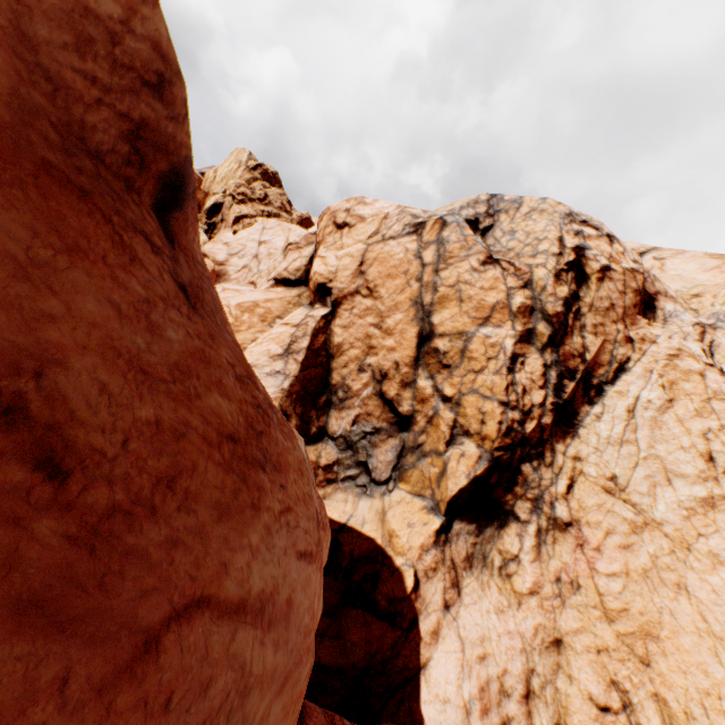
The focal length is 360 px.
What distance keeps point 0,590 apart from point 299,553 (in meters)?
2.10

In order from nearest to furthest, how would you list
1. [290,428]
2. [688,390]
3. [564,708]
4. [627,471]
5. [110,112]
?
[110,112] < [290,428] < [564,708] < [627,471] < [688,390]

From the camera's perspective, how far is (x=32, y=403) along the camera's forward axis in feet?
4.50

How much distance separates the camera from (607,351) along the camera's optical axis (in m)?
18.4

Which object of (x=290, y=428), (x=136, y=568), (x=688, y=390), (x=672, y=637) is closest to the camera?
(x=136, y=568)

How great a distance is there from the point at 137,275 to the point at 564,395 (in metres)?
18.5

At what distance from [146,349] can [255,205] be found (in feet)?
163

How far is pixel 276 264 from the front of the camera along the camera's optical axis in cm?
2855

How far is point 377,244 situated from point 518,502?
1504cm

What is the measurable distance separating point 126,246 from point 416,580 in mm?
15222

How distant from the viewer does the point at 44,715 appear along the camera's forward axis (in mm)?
1120

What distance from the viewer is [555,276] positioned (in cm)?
1761

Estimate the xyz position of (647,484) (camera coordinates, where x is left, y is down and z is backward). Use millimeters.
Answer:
(-13017, 5564, -16562)

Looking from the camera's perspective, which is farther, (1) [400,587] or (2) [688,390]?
(2) [688,390]

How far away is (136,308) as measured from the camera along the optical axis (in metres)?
2.13

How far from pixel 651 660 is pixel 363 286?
19.9 metres

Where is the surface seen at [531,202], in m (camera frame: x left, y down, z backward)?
(-9.31, -8.81, -19.92)

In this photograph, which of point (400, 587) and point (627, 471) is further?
point (627, 471)

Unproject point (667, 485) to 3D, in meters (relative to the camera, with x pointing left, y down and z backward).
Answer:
(-13.91, 5.60, -16.52)

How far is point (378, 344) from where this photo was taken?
63.5 feet

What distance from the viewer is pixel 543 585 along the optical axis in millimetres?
14727

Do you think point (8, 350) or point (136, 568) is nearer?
point (8, 350)

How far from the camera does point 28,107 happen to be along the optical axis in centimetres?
173
